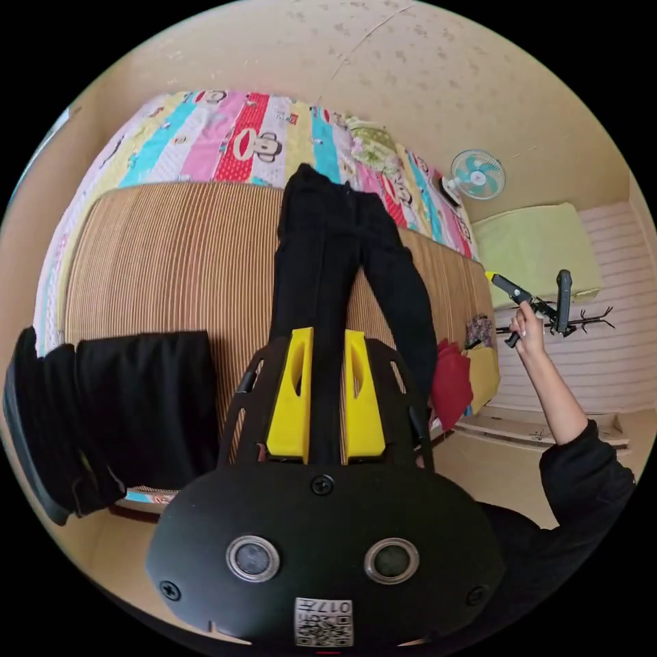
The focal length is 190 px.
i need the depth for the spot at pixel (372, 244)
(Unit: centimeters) The spot at pixel (372, 244) sits about 51.7 cm away.
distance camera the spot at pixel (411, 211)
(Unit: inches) 26.1 in or so.
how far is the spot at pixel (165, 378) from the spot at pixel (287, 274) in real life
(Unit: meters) Somewhere around 0.305 m.
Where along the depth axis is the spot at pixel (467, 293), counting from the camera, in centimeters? Estimated at 78.3 cm.
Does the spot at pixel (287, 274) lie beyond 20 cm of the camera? yes
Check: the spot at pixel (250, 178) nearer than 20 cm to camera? no
